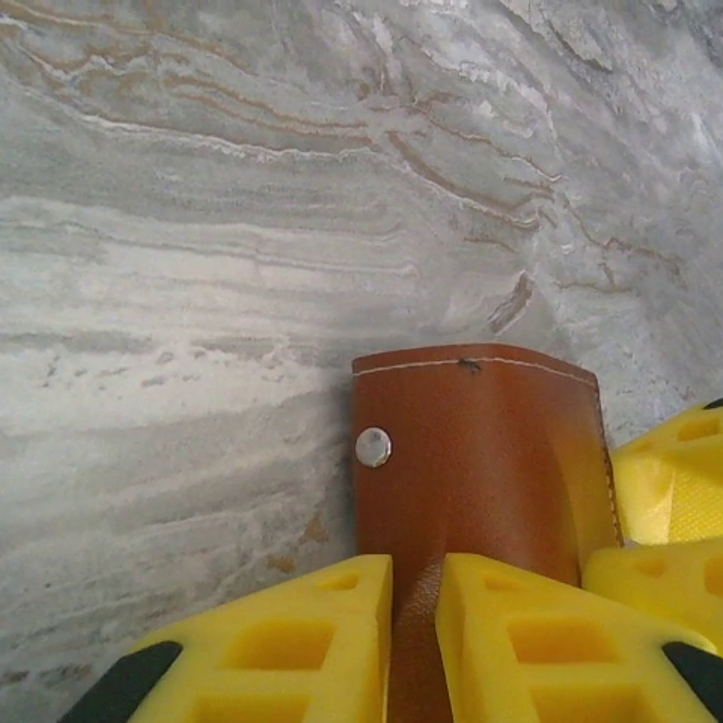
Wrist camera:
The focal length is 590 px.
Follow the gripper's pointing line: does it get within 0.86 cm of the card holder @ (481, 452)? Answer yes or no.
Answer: no
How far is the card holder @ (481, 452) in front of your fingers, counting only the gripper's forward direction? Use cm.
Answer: approximately 1.2 cm
